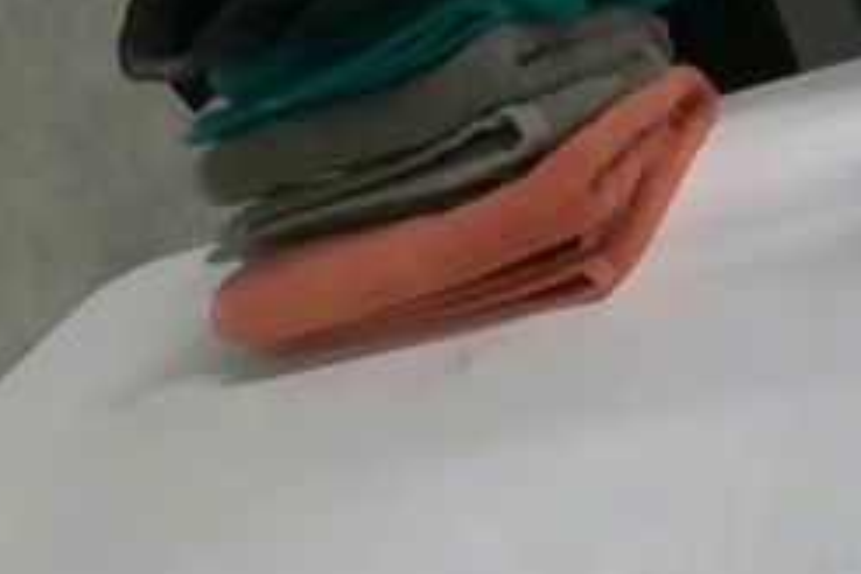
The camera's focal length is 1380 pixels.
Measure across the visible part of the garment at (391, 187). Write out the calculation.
Actual size: about 20.0 cm
Edge pixels: (229, 251), (623, 97)
Size in the image = sqrt((623 - 229)^2 + (251 - 97)^2) = 423 px
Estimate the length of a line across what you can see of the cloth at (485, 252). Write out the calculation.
Actual size: about 22.0 cm
Edge pixels: (265, 352), (692, 159)
Size in the image = sqrt((692 - 265)^2 + (352 - 159)^2) = 469 px
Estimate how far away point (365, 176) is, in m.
0.61
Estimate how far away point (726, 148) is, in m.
0.66
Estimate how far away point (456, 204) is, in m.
0.60
